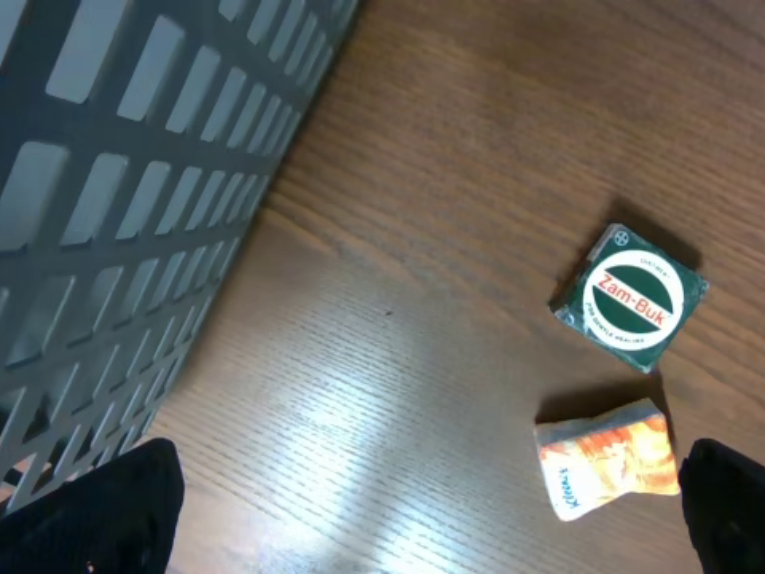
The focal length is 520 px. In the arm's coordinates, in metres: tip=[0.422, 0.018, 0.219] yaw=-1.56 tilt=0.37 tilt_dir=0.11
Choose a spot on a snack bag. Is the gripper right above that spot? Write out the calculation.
Snack bag: pixel (604, 453)
Going straight down, the gripper lands at: (438, 310)
Gap right in the image: about 0.094 m
Gap up in the image: about -0.075 m
Image right, in the arm's axes = (cos(yaw), sin(yaw)) = (cos(-1.56), sin(-1.56)) = (0.011, -1.000)
Image up, in the arm's axes = (-sin(yaw), cos(yaw)) = (1.000, 0.011)
Move = gap right * image right + gap up * image up = 0.094 * (0.011, -1.000) + (-0.075) * (1.000, 0.011) = (-0.074, -0.095) m
Target = tip + move = (0.422, 0.018) + (-0.074, -0.095) = (0.348, -0.077) m
Length of the move = sqrt((-0.074)^2 + (-0.095)^2) = 0.120 m
Lined up (within 0.02 m)? 0.120 >= 0.02, so no
